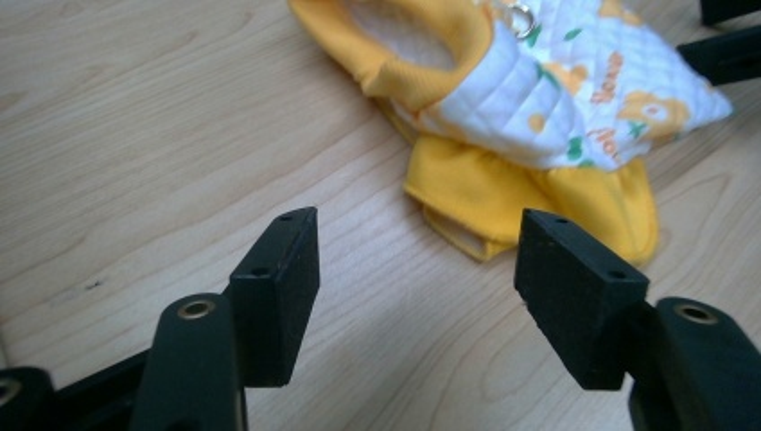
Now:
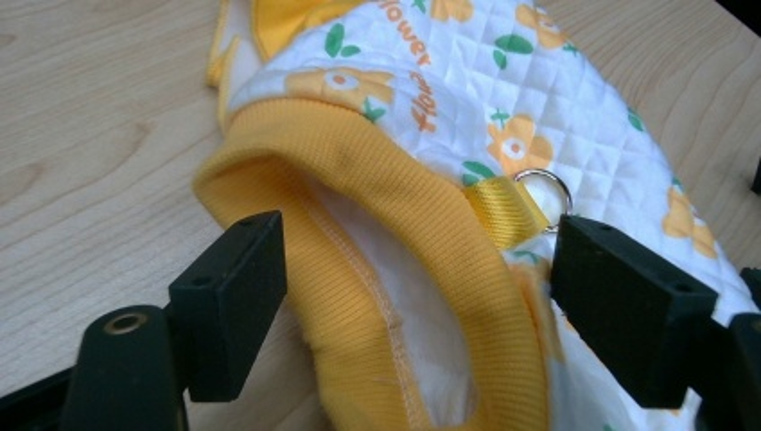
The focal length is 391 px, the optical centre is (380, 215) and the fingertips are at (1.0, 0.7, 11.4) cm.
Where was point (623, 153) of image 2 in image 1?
out of view
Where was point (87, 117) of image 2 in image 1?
[216, 11]
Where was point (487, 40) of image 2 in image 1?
out of view
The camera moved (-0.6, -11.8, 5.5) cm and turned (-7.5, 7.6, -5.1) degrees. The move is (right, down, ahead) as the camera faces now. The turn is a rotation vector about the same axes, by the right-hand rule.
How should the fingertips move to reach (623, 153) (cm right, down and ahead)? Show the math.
Same point in image 1: out of view, so can't triangulate
Depth ≈ 14.2 cm
Right of the camera = (x − centre x) × depth ÷ focal length = (623 − 380) × 14.2 ÷ 391 = 8.8 cm
Down from the camera = (y − centre y) × depth ÷ focal length = (153 − 215) × 14.2 ÷ 391 = -2.3 cm
From the fingertips = (right, down, depth) − fingertips = (8.8, -2.3, 14.2) − (1.0, 0.7, 11.4) = (7.8, -3.0, 2.8) cm
Between the fingers? no
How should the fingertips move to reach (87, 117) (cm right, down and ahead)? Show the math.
Same point in image 1: (216, 11)
Lens distortion: small
Corrected for the turn = (216, 11) rotated by (7.5, -7.6, 5.1) degrees = (158, -96)
Parallax in y = -96 − 117 = -213 px
Pixels from centre = -96 − 215 = -311 px
Depth = (focal length × move down − pixels from centre × move ahead) ÷ parallax = (391 × (-11.8) − (-311) × 5.5) ÷ (-213) = (-4613.8 − (-1710.5)) ÷ (-213) = -2903.3 ÷ (-213) = 13.6 cm
Right of the camera = (x − centre x) × depth ÷ focal length = (87 − 380) × 13.6 ÷ 391 = -10.2 cm
Down from the camera = (y − centre y) × depth ÷ focal length = (117 − 215) × 13.6 ÷ 391 = -3.4 cm
From the fingertips = (right, down, depth) − fingertips = (-10.2, -3.4, 13.6) − (1.0, 0.7, 11.4) = (-11.2, -4.1, 2.2) cm
Between the fingers? no
